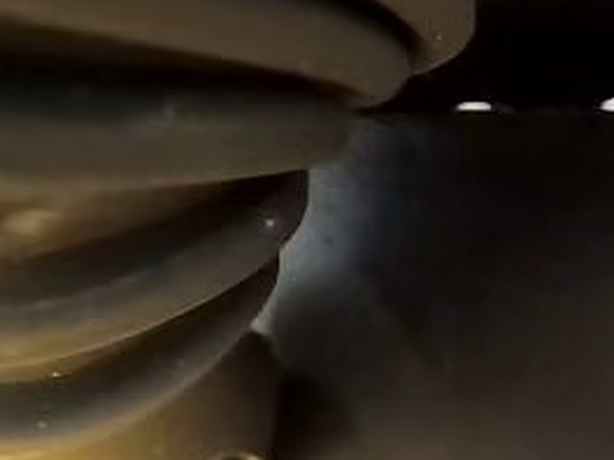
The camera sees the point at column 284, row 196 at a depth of 7 centimeters.
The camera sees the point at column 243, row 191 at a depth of 7 centimeters.
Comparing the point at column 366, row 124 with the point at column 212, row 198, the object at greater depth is the point at column 366, row 124.
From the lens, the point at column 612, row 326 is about 8 centimeters away.
